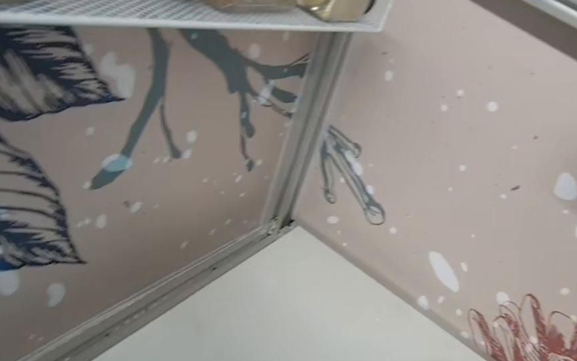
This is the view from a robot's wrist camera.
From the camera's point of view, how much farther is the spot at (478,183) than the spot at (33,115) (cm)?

That's about 20.4 cm.

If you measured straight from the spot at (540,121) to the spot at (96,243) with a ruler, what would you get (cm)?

approx 51.7 cm

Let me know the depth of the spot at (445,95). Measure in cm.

I'd estimate 58.5 cm.

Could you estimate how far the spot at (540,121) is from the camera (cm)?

Maybe 52.3 cm.

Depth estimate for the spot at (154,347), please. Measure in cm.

47.3 cm, roughly.

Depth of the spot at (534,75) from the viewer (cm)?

About 51.5 cm from the camera.

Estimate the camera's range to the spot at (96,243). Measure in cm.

That's 49.5 cm.

